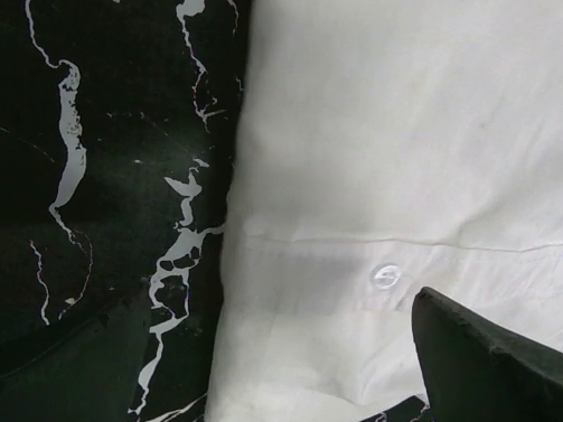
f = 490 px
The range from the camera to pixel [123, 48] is 135 mm.
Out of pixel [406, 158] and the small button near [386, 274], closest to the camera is pixel [406, 158].
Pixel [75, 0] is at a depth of 124 mm.
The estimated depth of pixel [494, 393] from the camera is 88 mm.
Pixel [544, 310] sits 246 mm from the camera.
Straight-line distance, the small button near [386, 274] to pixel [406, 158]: 51 mm.
